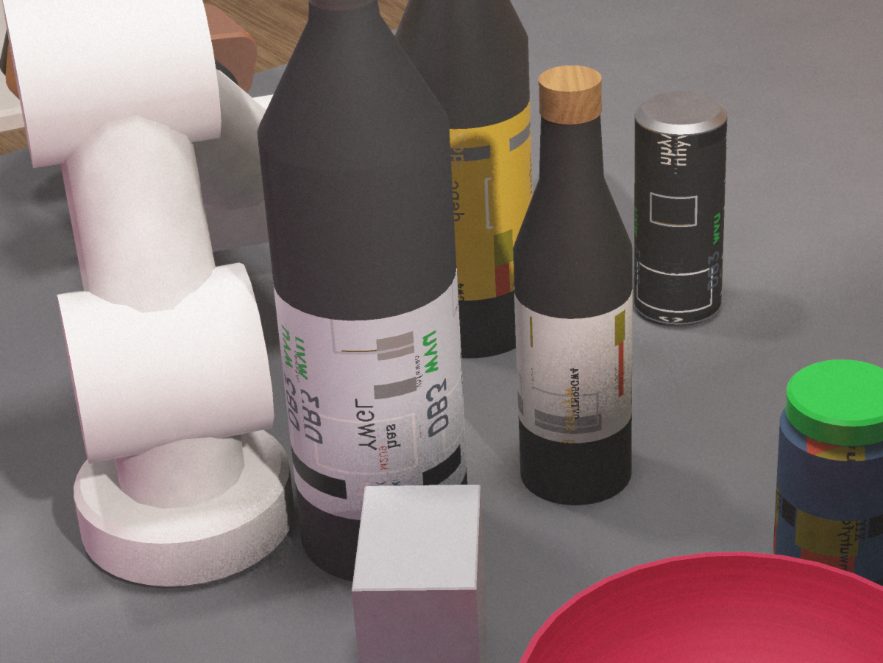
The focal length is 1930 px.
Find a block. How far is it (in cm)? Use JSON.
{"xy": [420, 575], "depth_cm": 83.9}
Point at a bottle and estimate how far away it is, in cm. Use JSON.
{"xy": [573, 307], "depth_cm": 95.4}
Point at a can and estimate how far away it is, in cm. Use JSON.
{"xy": [679, 207], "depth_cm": 111.6}
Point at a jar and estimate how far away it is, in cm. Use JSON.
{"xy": [832, 468], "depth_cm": 90.5}
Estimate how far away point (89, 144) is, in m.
0.928
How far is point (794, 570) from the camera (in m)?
0.883
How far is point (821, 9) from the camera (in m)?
1.563
